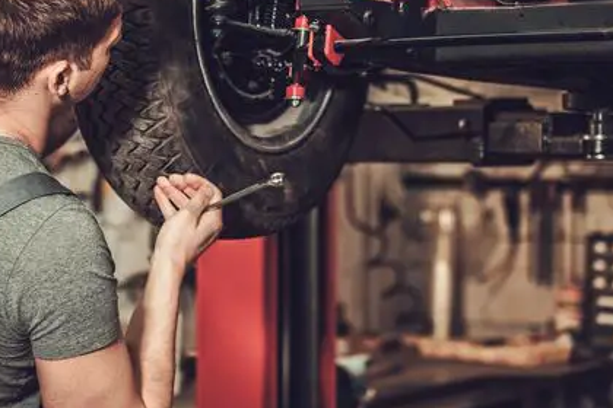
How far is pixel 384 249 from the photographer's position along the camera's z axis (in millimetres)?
7027

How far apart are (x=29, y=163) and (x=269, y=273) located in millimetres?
1522

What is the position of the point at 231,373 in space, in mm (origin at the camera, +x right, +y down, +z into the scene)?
(-167, 376, 3615)

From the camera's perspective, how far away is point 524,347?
19.3 ft

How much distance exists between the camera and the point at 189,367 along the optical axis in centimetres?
556

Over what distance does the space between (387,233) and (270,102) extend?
4.30m

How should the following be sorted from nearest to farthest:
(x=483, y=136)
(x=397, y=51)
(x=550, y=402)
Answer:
1. (x=397, y=51)
2. (x=483, y=136)
3. (x=550, y=402)

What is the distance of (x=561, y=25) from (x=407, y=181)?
15.1 ft

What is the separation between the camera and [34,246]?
2.04 m

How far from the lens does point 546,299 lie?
21.7 feet

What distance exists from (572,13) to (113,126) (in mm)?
704

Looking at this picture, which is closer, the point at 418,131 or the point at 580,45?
the point at 580,45

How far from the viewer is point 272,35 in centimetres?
258

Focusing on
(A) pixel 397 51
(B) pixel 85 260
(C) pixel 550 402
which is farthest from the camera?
(C) pixel 550 402

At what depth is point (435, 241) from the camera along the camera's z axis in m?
6.85

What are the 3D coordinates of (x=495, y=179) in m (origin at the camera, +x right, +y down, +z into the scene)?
(0.76, -0.10, 6.54)

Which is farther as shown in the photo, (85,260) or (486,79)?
(486,79)

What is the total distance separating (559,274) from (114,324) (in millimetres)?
4661

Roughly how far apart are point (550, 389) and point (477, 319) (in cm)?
77

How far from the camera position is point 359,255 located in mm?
6953

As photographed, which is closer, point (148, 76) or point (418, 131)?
point (148, 76)

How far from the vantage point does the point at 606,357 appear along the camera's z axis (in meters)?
6.12

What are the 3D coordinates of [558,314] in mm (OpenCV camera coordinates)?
(972, 423, 6352)
